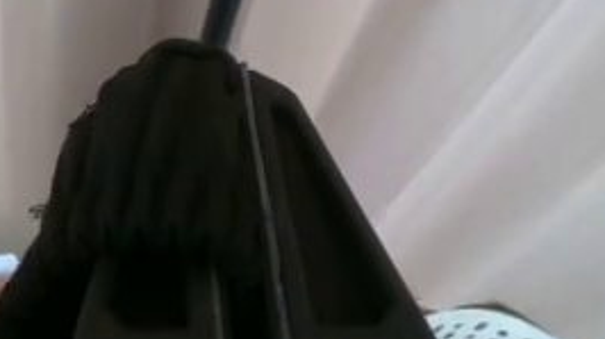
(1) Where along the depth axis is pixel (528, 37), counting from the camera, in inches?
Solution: 26.4 in
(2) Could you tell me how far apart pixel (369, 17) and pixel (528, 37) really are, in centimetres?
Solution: 16.5 cm
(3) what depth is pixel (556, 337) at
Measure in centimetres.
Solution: 117.1 cm
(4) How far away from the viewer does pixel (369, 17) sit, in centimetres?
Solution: 77.2 cm
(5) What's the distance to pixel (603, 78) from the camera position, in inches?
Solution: 28.7 in
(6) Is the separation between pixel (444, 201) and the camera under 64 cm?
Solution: no
